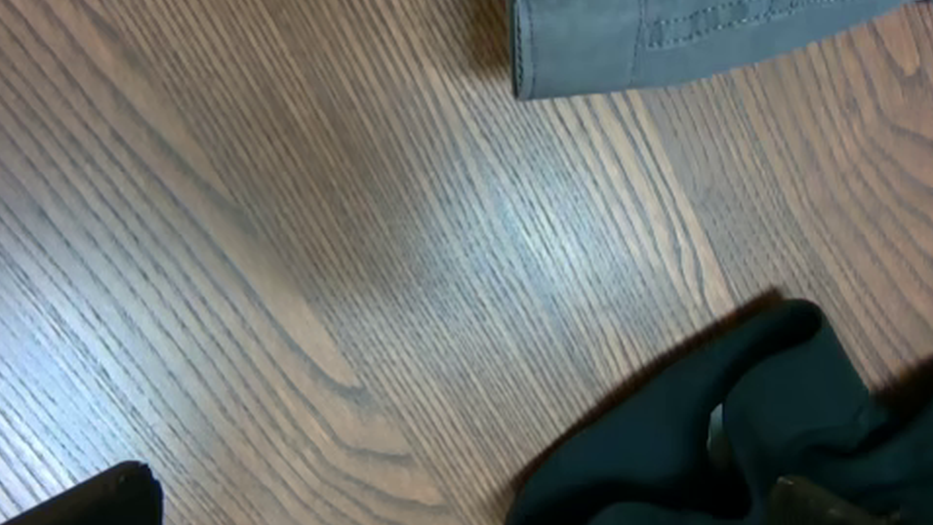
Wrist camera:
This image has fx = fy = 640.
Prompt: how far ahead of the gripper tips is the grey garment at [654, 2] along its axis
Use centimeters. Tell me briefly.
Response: The grey garment at [654, 2]: 13.6 cm.

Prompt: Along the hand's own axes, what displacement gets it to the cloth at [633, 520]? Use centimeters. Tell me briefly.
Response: Move the gripper 7.5 cm to the right, 15.0 cm down and 13.4 cm forward.

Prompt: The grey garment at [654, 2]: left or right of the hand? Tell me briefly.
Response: Going by the photo, right.

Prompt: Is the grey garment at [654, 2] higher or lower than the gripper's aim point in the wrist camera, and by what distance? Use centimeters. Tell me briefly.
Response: Estimate: 6.2 cm up.

